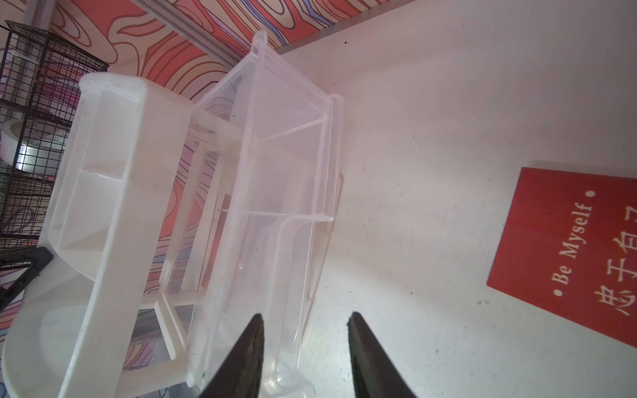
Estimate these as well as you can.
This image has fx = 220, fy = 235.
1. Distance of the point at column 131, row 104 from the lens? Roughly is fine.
Roughly 7 inches from the viewpoint.
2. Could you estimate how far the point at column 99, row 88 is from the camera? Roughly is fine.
Its depth is about 7 inches.
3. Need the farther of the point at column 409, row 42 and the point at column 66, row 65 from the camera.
The point at column 66, row 65, it's more distant.
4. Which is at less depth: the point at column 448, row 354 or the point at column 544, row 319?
The point at column 544, row 319 is nearer the lens.
